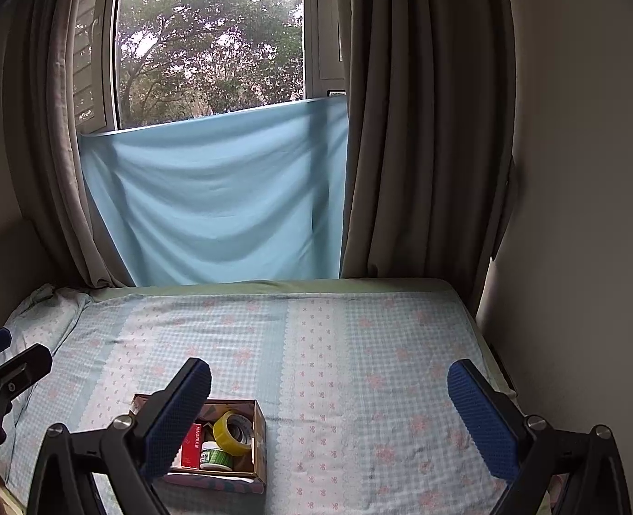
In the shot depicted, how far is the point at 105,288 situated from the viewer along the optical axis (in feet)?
3.118

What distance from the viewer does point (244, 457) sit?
43.7 cm

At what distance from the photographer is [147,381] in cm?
58.9

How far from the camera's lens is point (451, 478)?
0.365 meters

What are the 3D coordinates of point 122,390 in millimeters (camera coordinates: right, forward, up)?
(-523, 556, -343)

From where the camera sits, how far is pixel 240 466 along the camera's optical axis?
0.420 m

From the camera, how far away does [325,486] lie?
38.8cm

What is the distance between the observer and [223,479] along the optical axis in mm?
348

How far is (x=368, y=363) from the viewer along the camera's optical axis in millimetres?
635

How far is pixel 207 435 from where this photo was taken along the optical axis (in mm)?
461

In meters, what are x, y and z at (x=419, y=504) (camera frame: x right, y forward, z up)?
(0.183, 0.335, -0.443)
